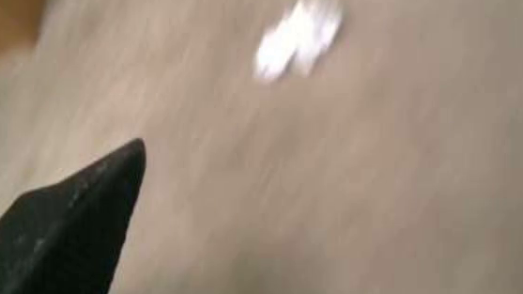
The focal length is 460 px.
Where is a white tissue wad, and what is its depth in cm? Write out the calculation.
Position in the image: (299, 35)
Endpoints: (277, 23), (318, 57)
Apparent size = √((318 - 277)² + (57 - 23)²) = 53 px
Actual size ≈ 7.3 cm
Distance from the camera = focal length · actual size / apparent size = 460 · 7.3 / 53 = 63.4 cm
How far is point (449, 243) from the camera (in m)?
0.458
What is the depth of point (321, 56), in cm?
60.3
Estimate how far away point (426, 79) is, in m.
0.533
